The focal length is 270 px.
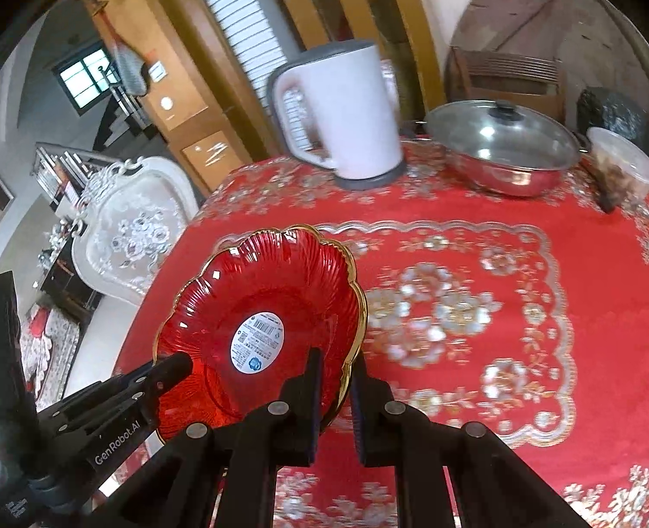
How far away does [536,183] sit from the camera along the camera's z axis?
269mm

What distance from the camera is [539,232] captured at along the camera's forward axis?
0.900 feet

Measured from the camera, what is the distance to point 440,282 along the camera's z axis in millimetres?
287

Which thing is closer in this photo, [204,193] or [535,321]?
[535,321]

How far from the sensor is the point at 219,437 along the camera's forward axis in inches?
2.58

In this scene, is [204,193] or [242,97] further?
[204,193]

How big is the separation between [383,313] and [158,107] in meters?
1.279

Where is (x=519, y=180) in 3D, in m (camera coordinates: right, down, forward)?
(0.258, -0.119, 0.276)

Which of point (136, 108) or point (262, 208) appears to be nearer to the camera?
point (262, 208)

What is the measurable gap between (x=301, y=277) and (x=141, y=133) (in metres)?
3.808

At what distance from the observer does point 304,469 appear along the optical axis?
207mm

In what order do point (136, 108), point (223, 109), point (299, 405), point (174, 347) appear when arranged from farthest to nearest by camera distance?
1. point (136, 108)
2. point (223, 109)
3. point (174, 347)
4. point (299, 405)

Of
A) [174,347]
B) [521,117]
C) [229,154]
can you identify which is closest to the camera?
[174,347]

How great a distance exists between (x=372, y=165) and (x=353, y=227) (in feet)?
0.380

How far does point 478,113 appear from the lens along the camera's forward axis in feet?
1.245

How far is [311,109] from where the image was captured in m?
0.362

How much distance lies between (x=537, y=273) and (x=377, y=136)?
301 mm

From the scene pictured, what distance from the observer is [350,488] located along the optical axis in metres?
0.182

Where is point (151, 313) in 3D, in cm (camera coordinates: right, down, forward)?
(-34.8, 9.2, 45.0)

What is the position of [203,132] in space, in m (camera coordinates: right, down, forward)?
(-0.531, -0.588, 0.995)

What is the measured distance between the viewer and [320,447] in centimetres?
21.7

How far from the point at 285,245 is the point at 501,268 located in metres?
0.252

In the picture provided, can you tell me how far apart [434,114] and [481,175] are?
16.7cm
